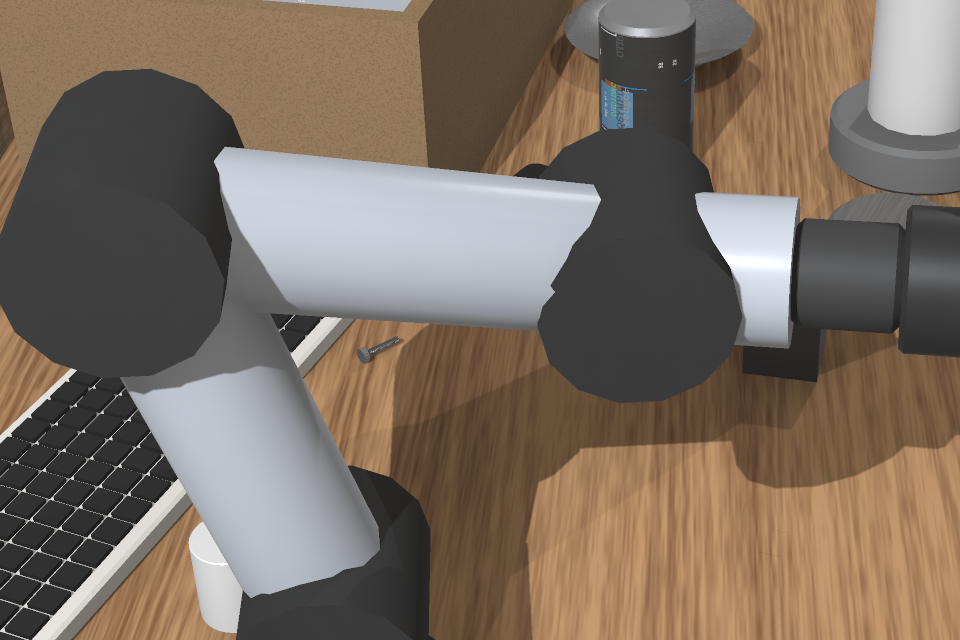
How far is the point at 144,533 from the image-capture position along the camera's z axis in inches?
38.92

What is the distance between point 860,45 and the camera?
1455 millimetres

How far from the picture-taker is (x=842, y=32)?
1475mm

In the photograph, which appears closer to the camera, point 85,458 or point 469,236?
point 469,236

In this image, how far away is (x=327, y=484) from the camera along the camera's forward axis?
2.509ft

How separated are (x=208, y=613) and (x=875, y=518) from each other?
0.358 meters

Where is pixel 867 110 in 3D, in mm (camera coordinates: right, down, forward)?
(273, -147, 1294)

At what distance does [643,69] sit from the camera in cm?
123.3

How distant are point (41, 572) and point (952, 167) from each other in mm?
663

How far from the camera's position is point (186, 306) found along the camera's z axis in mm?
676

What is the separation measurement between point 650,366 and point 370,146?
18.23 inches

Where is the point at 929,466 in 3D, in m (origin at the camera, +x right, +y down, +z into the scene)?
(0.251, 0.082, 1.026)

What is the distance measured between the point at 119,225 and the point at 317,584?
0.641ft

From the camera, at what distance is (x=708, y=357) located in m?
0.772

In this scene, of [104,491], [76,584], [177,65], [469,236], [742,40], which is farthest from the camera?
[742,40]

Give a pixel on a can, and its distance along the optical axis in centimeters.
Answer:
(648,66), 123.2 centimeters

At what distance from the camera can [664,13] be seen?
4.062 ft

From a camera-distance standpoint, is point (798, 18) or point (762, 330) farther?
point (798, 18)
